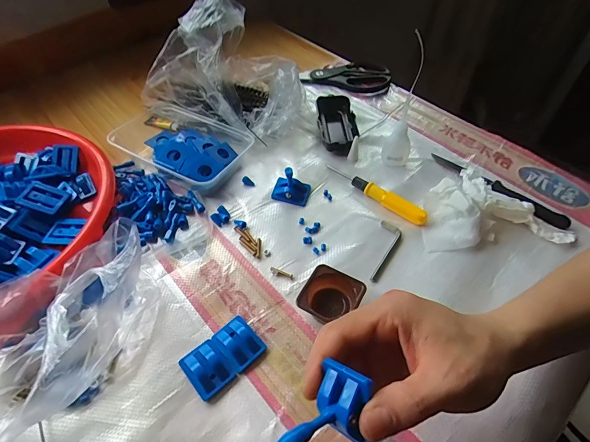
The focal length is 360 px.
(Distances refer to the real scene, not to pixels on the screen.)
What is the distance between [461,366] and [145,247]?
1.126ft

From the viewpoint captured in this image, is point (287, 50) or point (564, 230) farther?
point (287, 50)

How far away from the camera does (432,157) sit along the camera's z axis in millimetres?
506

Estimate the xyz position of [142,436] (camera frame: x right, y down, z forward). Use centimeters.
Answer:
(-12.4, 17.5, 29.0)

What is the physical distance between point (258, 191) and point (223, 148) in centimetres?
8.2

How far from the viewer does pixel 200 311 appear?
0.362 meters

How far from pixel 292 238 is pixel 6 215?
0.320m

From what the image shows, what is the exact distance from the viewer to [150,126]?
554 mm

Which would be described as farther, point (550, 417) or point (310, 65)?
point (310, 65)

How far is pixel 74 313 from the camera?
328 mm

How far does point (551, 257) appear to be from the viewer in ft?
1.321

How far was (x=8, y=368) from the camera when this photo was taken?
0.272 meters

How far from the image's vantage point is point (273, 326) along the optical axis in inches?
13.71

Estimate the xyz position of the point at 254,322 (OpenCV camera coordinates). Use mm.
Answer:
(-40, 100, 352)

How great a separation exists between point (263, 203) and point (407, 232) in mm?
178

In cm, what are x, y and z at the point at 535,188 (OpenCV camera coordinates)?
(32.4, -4.4, 48.2)

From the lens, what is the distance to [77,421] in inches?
11.75

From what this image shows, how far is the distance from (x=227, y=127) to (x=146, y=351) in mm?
303

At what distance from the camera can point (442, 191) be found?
0.440 m

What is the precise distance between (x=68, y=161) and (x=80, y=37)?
0.345 m

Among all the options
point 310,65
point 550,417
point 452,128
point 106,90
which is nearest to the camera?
point 550,417

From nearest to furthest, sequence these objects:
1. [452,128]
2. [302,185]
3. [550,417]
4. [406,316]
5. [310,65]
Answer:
1. [406,316]
2. [550,417]
3. [302,185]
4. [452,128]
5. [310,65]

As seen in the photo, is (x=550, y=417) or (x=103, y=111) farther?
(x=103, y=111)
